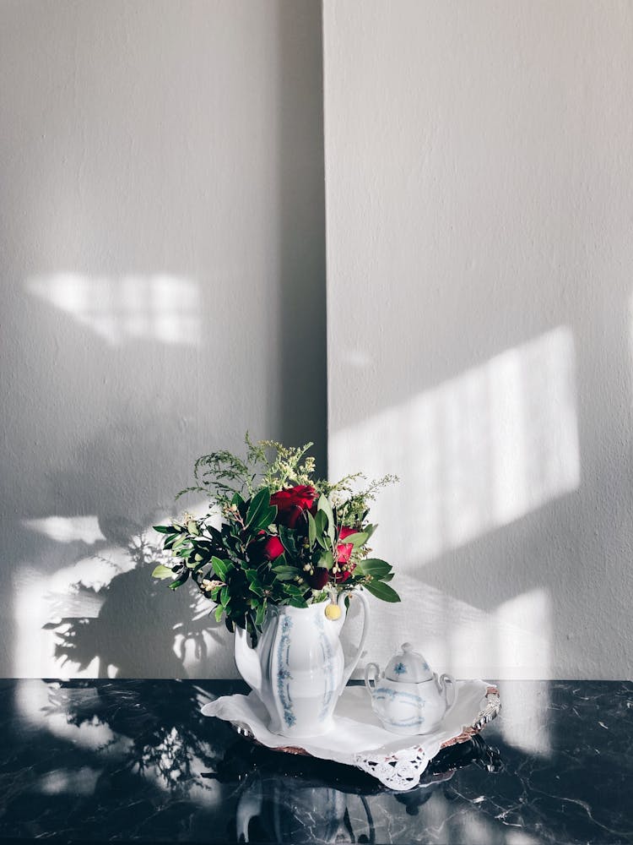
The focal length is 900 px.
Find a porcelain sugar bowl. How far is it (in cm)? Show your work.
Pixel: (409, 693)
Edges: (367, 666), (444, 716)
Size in pixels = √((444 - 367)² + (716 - 666)²) = 92 px
Physical size ≈ 13.4 cm
Depth = focal length · physical size / size in pixels = 900 · 13.4 / 92 = 131.1 cm
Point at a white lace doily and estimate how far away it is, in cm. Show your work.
Pixel: (370, 731)
Edges: (202, 711), (489, 721)
Size in pixels = √((489 - 202)² + (721 - 711)²) = 287 px
Physical size ≈ 41.8 cm
Depth = focal length · physical size / size in pixels = 900 · 41.8 / 287 = 131.1 cm
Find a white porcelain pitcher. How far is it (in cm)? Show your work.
Pixel: (300, 665)
Edges: (277, 733), (341, 592)
Size in pixels = √((341 - 277)² + (733 - 592)²) = 155 px
Physical size ≈ 22.3 cm
Depth = focal length · physical size / size in pixels = 900 · 22.3 / 155 = 129.5 cm
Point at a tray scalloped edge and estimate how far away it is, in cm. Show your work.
Pixel: (403, 759)
Edges: (240, 733), (496, 716)
Size in pixels = √((496 - 240)² + (733 - 716)²) = 257 px
Physical size ≈ 34.7 cm
Depth = focal length · physical size / size in pixels = 900 · 34.7 / 257 = 121.5 cm
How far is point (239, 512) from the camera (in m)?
1.32
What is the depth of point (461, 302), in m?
1.65
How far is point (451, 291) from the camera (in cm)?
165.1
